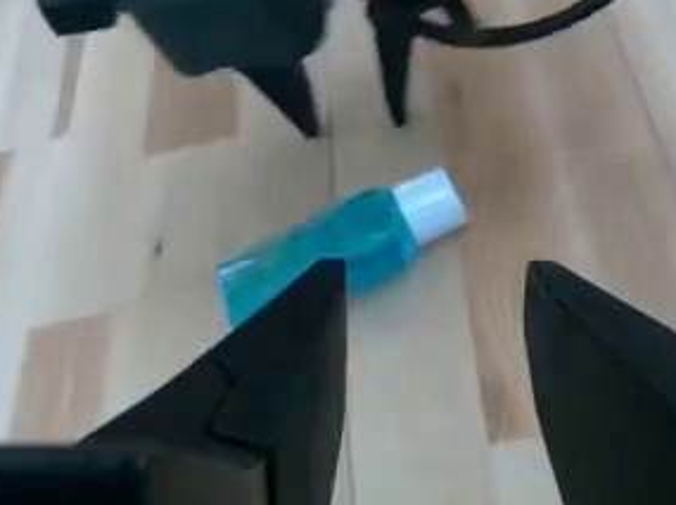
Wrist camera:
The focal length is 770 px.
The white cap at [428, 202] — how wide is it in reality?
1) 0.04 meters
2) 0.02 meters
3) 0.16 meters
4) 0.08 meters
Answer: 2
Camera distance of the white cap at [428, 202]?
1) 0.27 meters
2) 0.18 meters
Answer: 1
